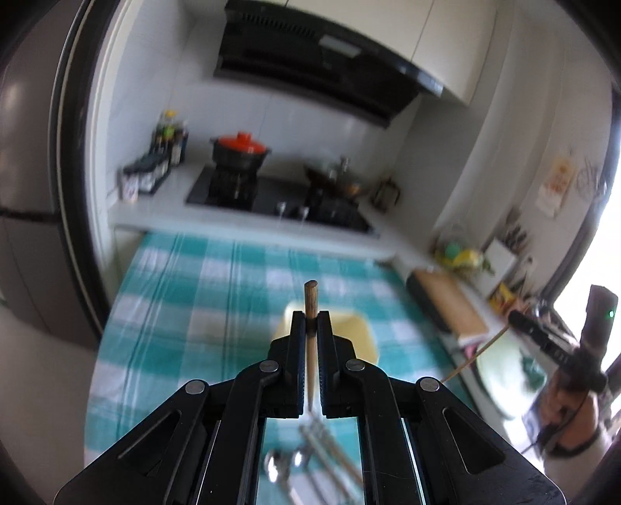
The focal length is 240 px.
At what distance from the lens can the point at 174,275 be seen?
20.68 inches

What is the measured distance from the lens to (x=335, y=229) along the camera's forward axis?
89.2cm

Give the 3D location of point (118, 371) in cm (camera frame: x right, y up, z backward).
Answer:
(-33.8, -20.3, -28.8)

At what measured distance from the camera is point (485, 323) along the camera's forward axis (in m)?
0.669

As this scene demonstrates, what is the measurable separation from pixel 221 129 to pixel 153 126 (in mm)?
341

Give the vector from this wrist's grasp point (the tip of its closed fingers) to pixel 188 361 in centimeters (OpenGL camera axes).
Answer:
(-22.3, -15.9, -24.3)

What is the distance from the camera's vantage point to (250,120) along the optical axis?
0.995 meters

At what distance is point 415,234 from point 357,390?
116.6 cm

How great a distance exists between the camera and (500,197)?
2.649ft

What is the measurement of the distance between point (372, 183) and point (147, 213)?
1.184 meters

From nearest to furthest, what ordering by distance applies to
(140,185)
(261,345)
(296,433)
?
(296,433) < (261,345) < (140,185)

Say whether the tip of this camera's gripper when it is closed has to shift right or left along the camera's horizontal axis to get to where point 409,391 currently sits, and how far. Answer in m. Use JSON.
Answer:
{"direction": "right", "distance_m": 0.035}

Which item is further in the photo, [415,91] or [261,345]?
[415,91]

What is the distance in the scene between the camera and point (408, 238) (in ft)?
3.602

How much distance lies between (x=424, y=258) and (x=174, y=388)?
100.2cm

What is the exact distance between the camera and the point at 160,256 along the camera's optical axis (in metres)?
0.552

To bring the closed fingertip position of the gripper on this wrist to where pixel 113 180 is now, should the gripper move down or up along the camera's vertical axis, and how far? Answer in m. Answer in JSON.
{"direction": "up", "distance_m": 0.268}

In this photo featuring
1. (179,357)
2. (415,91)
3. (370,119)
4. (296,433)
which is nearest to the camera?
(296,433)

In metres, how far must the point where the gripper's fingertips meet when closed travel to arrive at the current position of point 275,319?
0.427

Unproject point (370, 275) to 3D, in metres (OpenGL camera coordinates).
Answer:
(0.219, -0.063, -0.825)

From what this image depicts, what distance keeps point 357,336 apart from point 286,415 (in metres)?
0.400

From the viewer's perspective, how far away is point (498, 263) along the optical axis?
81.7cm

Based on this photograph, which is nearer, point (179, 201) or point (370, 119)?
point (179, 201)

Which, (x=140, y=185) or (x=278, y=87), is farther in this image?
(x=278, y=87)

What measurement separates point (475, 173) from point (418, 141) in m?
0.384

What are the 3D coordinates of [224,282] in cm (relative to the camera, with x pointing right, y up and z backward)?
(-20.9, -6.4, -56.9)

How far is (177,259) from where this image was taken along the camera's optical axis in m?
0.569
